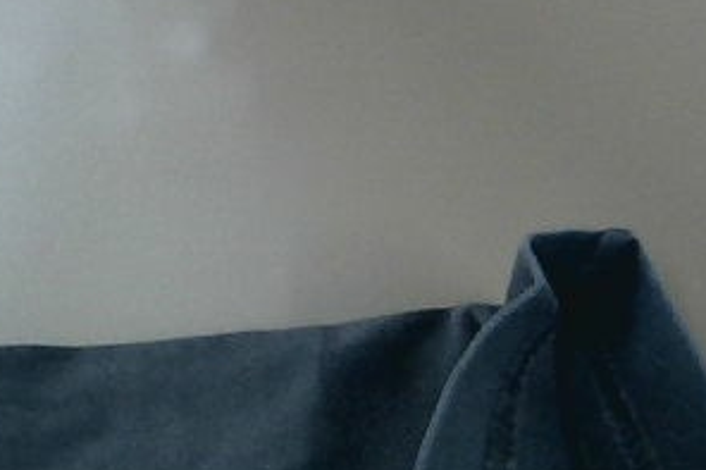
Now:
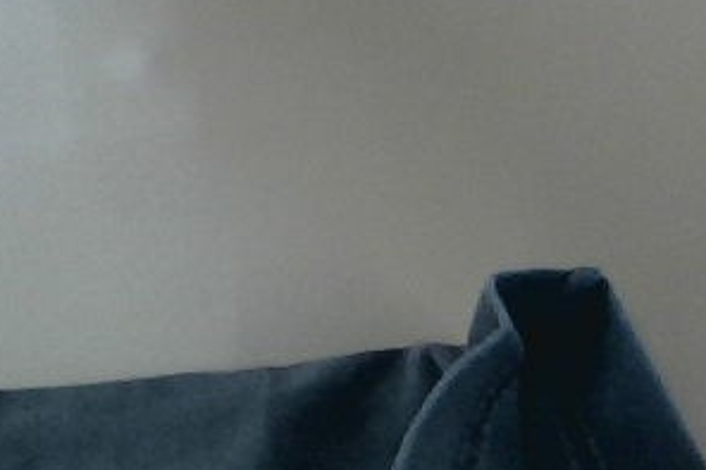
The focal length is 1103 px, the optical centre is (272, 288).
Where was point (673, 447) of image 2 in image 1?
[704, 392]
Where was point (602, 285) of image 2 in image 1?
[633, 245]
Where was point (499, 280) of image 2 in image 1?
[535, 240]
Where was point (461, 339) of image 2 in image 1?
[500, 298]
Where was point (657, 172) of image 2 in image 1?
[697, 139]
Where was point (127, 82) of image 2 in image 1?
[187, 60]
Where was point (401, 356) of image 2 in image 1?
[446, 316]
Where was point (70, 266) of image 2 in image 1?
[136, 232]
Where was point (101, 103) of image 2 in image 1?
[163, 81]
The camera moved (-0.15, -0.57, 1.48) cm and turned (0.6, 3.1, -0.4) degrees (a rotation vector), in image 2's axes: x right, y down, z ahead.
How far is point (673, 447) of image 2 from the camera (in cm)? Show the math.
Match in image 1: (704, 392)
Lens distortion: small
With the camera's turn undone = (704, 392) rotated by (-0.6, -3.1, 0.4) degrees = (636, 404)
Shift in y = 404 − 447 = -43 px
Pixels from centre = 404 − 288 = 116 px
Depth = (focal length × move down − pixels from centre × move ahead) ÷ shift = (1103 × (-0.57) − 116 × 1.48) ÷ (-43) = (-628.71 − 171.68) ÷ (-43) = -800.39 ÷ (-43) = 18.6 cm
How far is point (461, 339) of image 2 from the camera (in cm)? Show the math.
Match in image 1: (500, 298)
Lens distortion: small
With the camera's turn undone = (500, 298) rotated by (-0.6, -3.1, 0.4) degrees = (438, 311)
Shift in y = 311 − 339 = -28 px
Pixels from centre = 311 − 288 = 23 px
Depth = (focal length × move down − pixels from centre × move ahead) ÷ shift = (1103 × (-0.57) − 23 × 1.48) ÷ (-28) = (-628.71 − 34.04) ÷ (-28) = -662.75 ÷ (-28) = 23.7 cm
